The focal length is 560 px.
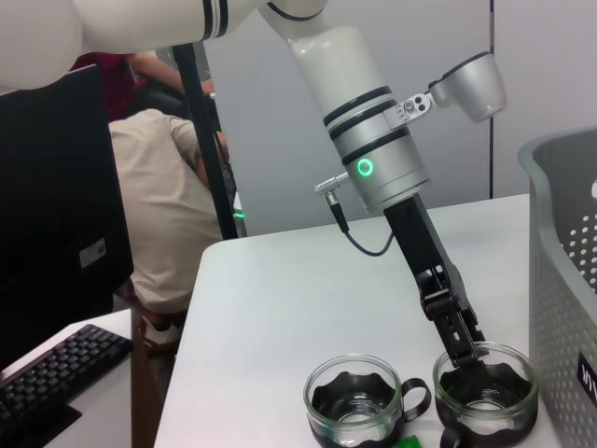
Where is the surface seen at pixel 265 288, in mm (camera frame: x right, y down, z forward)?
(-45, 71, 652)

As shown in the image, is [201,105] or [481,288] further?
[201,105]

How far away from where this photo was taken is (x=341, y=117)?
41.6 cm

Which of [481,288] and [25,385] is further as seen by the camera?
[25,385]

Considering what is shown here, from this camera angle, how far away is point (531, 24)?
2.438 ft

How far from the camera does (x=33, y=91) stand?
69.5 centimetres

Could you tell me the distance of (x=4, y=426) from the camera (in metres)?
0.76

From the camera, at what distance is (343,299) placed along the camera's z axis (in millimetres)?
609

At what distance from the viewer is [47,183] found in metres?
0.75

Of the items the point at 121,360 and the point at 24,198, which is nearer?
the point at 24,198

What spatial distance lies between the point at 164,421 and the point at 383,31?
1.812 ft

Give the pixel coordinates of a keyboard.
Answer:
[56,378]

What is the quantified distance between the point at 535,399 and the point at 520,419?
0.83 inches

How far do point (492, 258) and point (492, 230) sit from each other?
6.3cm

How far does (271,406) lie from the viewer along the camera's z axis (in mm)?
488

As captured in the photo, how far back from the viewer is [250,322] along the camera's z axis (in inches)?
23.57

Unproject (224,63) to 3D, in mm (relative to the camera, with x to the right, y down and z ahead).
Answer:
(-110, -228, 784)

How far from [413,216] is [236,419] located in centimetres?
22.9
